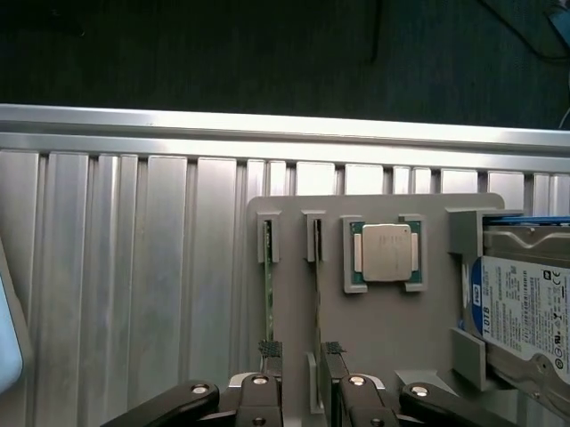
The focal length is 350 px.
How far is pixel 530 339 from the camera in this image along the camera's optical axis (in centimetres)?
20.1

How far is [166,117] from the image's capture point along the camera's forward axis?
282 mm

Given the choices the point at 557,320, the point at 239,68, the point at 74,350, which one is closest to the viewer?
the point at 557,320

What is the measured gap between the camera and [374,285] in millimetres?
276

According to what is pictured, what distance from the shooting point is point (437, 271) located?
279mm

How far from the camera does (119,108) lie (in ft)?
3.67

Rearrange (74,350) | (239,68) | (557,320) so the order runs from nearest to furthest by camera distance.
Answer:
1. (557,320)
2. (74,350)
3. (239,68)

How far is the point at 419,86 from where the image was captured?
1.18 meters

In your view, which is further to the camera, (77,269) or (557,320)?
(77,269)

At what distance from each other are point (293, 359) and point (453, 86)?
1210 millimetres

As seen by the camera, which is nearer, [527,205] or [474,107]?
[527,205]

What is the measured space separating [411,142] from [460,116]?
1.05 meters

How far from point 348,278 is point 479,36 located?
131.0 cm

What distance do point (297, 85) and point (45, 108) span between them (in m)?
0.97

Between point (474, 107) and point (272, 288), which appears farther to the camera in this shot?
point (474, 107)

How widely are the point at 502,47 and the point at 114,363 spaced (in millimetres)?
1469

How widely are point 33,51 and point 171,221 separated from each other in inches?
48.15

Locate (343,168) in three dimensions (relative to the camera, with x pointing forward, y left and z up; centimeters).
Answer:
(29.0, -4.9, 4.0)

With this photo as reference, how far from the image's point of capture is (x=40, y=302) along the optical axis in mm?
275

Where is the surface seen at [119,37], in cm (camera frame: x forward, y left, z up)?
(113.1, 53.6, 58.7)

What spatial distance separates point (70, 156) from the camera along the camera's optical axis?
27.8 centimetres

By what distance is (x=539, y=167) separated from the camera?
29.2 centimetres

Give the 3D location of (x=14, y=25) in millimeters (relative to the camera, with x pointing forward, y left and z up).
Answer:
(1115, 865, 618)
